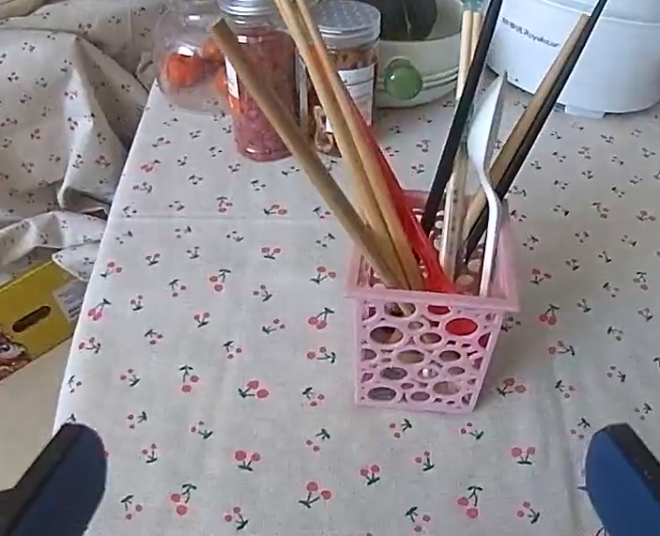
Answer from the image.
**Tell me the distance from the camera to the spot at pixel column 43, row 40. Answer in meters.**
0.517

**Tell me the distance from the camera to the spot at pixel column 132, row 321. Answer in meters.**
0.363

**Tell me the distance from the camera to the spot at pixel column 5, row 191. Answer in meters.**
0.592

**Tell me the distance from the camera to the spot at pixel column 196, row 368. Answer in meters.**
0.341

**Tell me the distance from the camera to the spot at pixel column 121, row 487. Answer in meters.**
0.285

